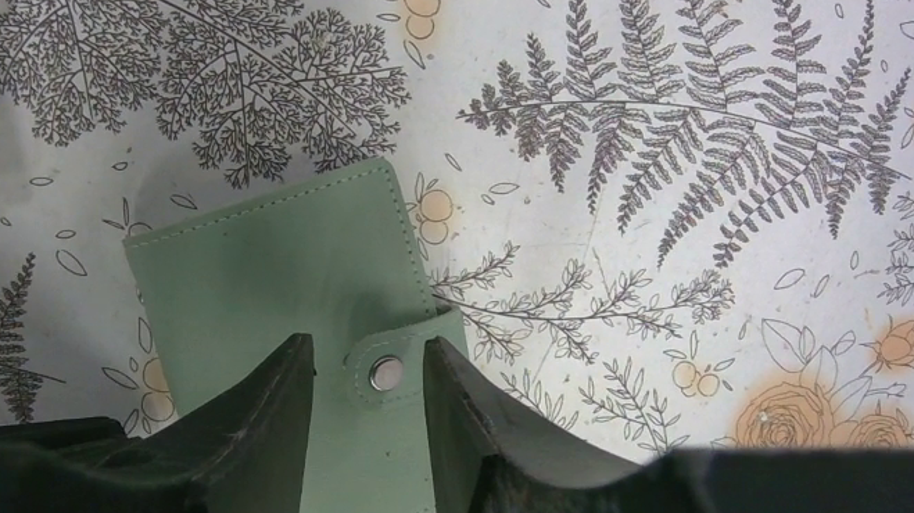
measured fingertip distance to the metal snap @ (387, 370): 17 millimeters
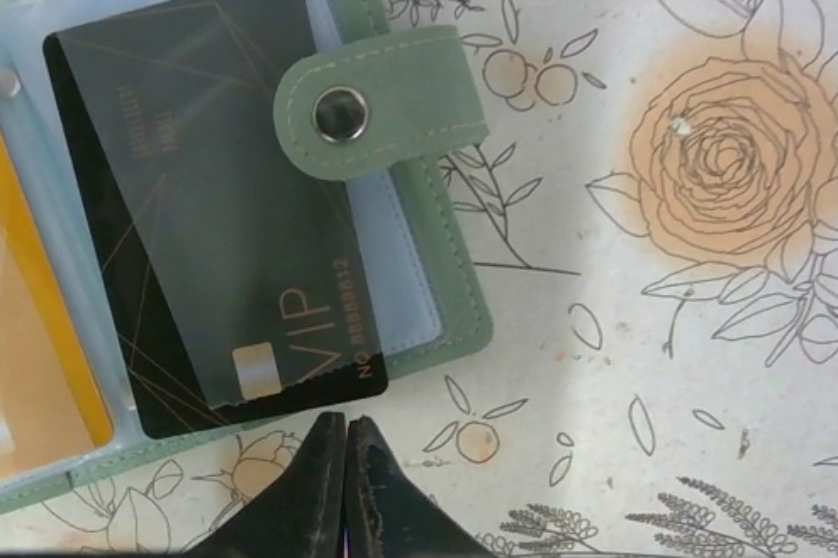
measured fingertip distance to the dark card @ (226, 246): 45 millimeters
